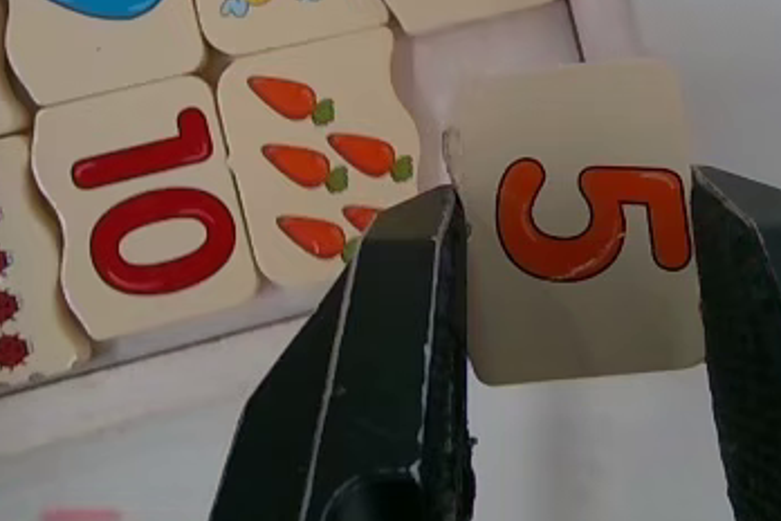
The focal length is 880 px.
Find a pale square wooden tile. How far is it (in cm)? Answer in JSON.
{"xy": [575, 216], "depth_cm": 9.5}
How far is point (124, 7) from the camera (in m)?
0.129
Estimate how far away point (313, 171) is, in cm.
13.2
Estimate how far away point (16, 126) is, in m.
0.128
